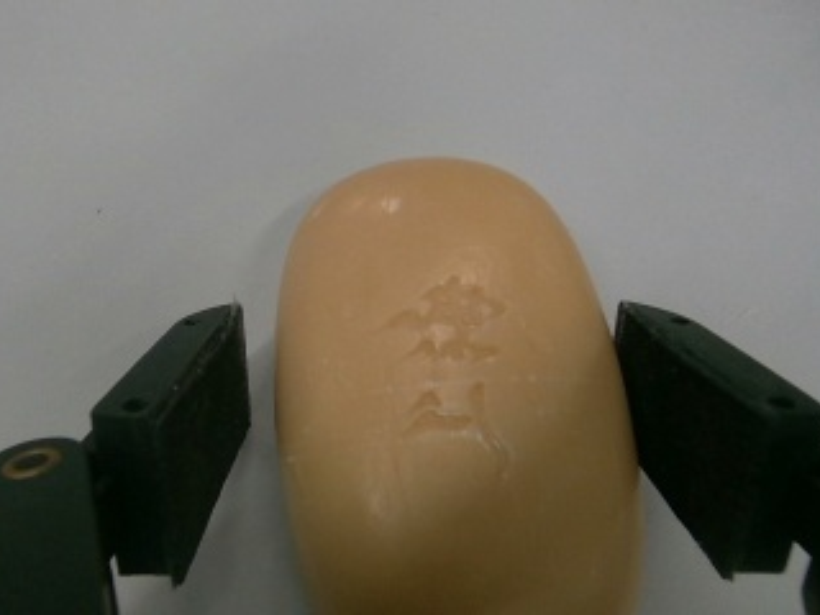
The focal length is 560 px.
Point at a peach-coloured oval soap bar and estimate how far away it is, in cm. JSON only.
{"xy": [457, 429], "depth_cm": 7.2}
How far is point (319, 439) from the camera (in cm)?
7.5
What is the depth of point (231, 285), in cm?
11.9
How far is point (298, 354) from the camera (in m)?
0.081
